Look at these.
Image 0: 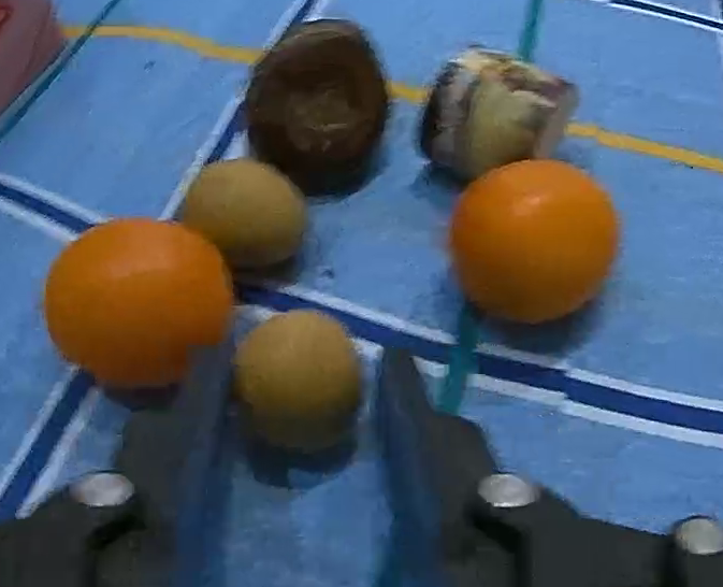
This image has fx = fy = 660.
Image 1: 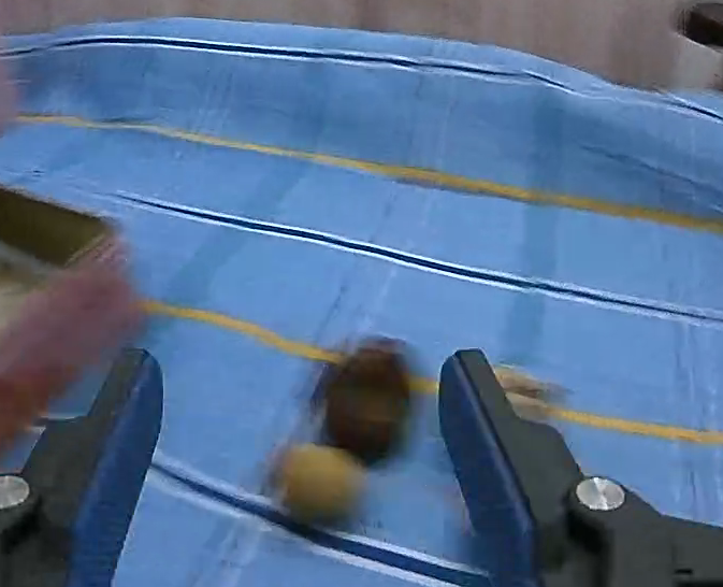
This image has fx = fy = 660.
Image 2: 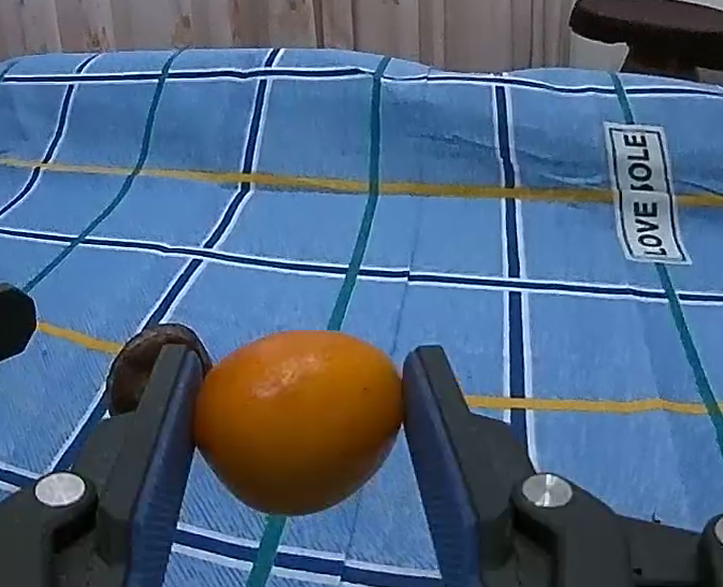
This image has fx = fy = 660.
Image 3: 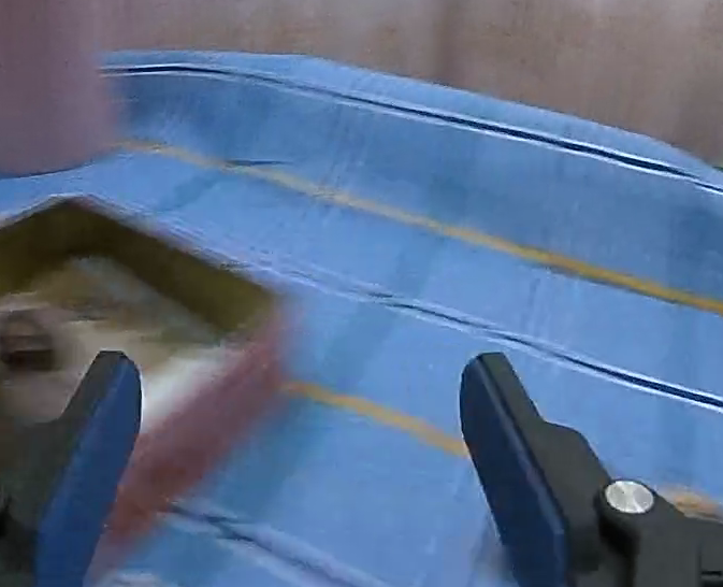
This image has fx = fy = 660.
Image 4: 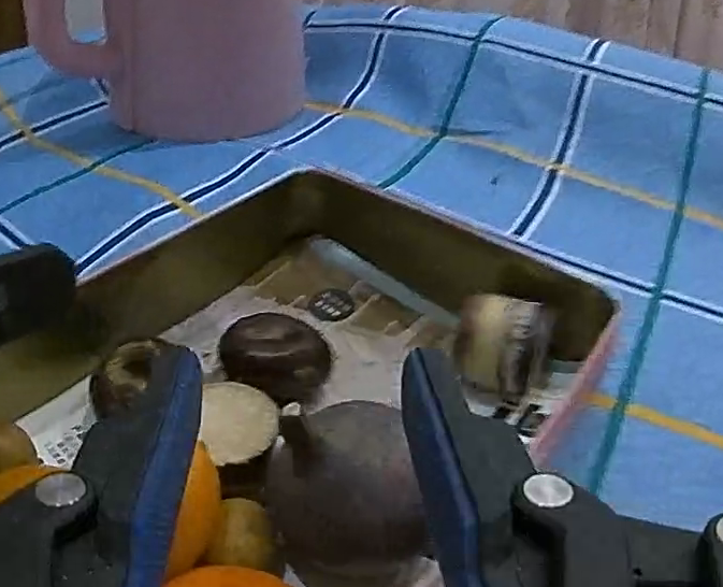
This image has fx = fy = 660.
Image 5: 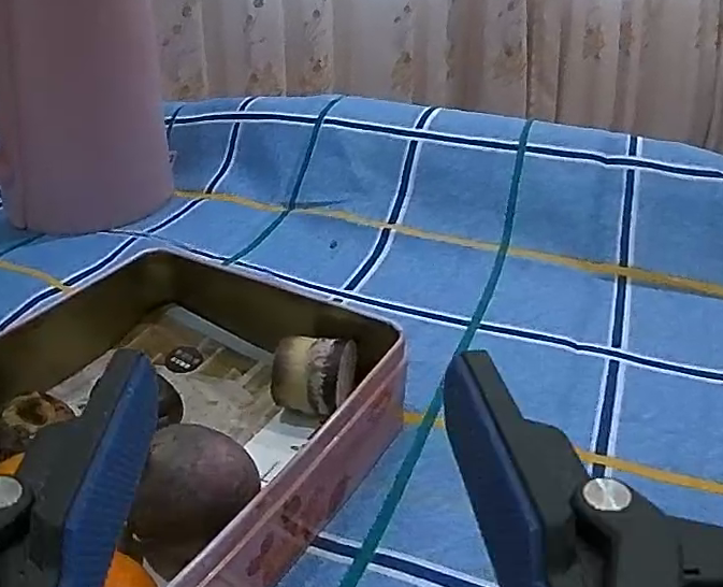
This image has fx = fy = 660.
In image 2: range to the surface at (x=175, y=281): 0.307 metres
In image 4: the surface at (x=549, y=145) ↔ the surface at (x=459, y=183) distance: 0.066 metres
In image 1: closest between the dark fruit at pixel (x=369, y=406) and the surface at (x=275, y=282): the dark fruit at pixel (x=369, y=406)
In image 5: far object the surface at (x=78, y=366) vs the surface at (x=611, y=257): the surface at (x=611, y=257)
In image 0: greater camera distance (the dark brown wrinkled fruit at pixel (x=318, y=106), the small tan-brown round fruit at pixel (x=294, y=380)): the dark brown wrinkled fruit
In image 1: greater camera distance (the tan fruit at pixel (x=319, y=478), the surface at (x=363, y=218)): the surface at (x=363, y=218)
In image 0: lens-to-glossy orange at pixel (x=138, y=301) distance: 0.122 metres
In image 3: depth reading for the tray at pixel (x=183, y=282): 0.289 metres
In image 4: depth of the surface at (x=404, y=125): 0.418 metres
